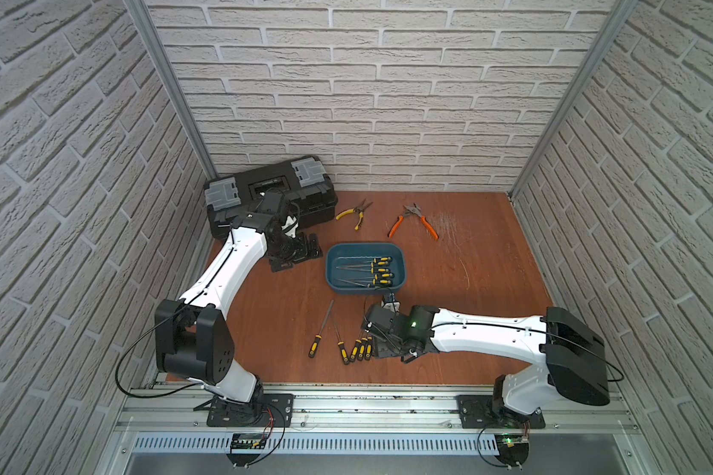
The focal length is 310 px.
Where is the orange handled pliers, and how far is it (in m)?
(409, 211), 1.163 m
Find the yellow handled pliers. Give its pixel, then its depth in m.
(360, 208), 1.173 m
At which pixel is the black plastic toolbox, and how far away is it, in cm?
(229, 198), 96.1 cm
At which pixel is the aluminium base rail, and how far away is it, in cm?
(343, 421), 74.6 cm
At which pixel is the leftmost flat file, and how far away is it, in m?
(313, 349), 0.840 m
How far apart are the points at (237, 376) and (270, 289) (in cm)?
38.8
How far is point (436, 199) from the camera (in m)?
1.22
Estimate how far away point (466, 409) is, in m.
0.75
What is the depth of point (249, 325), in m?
0.89
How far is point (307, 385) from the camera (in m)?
0.82
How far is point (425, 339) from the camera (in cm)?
56.9
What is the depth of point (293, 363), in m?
0.83
